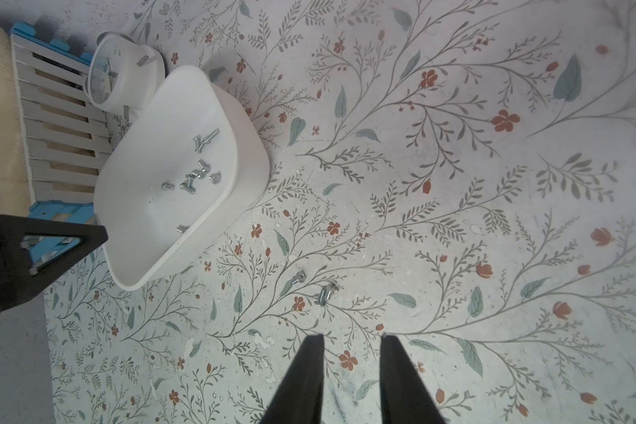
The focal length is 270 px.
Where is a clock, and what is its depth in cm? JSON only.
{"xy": [125, 78], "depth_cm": 36.3}
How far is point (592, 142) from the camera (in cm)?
19.6
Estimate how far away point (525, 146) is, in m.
0.213
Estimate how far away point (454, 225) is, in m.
0.231
